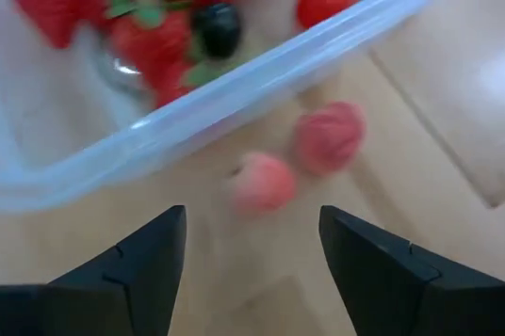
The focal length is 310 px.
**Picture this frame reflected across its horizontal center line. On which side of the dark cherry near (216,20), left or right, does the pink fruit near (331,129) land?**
Right.

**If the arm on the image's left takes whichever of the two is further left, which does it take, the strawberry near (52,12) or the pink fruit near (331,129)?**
The strawberry.

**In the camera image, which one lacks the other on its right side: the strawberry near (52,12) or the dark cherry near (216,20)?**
The dark cherry.

